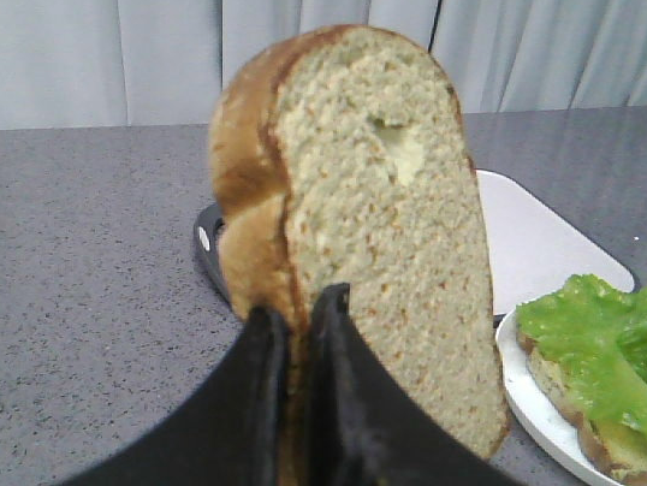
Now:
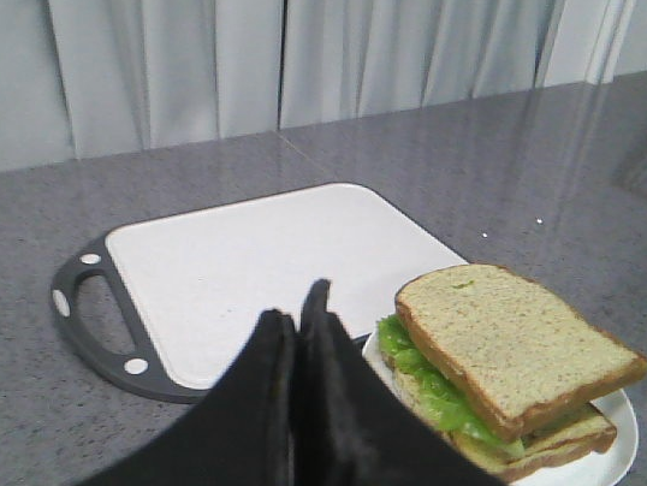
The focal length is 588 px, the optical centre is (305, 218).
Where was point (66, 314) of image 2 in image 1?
[207, 249]
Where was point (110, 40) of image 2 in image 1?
[267, 9]
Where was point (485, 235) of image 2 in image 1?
[637, 238]
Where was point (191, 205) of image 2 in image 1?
hidden
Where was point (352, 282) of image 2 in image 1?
hidden
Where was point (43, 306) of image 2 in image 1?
[185, 242]
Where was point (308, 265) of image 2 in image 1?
hidden
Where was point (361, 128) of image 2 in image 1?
[502, 122]
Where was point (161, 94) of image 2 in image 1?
hidden
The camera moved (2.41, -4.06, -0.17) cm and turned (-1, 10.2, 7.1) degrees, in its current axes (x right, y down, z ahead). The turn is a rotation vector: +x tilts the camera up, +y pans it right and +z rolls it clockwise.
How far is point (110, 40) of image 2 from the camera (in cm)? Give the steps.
In image 1: (267, 9)
Lens distortion: small
Without the rotation = (267, 9) rotated by (1, -10.2, -7.1) degrees = (132, 4)
Parallax in y = 4 - 40 = -36 px
Pixels from centre = 4 - 218 = -214 px
Depth = (focal length * move down - pixels from centre * move ahead) / parallax = (588 * (-4.06) - (-214) * (-0.17)) / (-36) = (-2387.28 - 36.38) / (-36) = -2423.66 / (-36) = 67.3 cm
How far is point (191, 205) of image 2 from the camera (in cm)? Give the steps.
In image 1: hidden, so can't triangulate
Depth: about 64.5 cm
